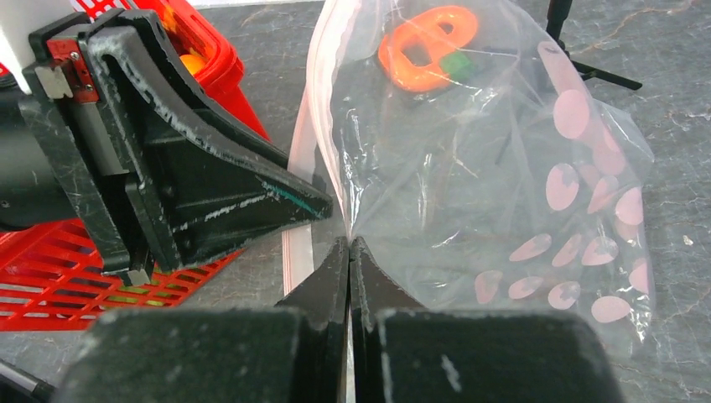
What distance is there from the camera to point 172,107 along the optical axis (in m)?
0.135

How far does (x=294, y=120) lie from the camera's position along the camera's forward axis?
543 millimetres

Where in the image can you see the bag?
[469,193]

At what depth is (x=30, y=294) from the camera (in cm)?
28.9

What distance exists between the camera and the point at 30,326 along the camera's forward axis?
1.034ft

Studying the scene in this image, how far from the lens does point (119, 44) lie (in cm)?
11.6

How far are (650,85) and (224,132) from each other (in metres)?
0.483

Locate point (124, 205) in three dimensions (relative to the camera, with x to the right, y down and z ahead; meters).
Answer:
(-0.092, 0.001, 0.145)

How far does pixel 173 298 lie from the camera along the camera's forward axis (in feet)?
1.400

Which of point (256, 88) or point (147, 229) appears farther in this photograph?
point (256, 88)

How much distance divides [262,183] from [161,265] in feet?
0.187

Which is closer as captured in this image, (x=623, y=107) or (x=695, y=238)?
(x=695, y=238)

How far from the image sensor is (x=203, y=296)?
1.472ft

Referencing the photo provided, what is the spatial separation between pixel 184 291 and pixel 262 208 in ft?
1.021

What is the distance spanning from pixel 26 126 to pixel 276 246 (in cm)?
33.8

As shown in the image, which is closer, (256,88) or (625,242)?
(625,242)

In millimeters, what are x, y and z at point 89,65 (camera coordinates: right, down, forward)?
(-83, -43, 113)

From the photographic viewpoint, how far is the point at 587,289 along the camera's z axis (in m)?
0.326
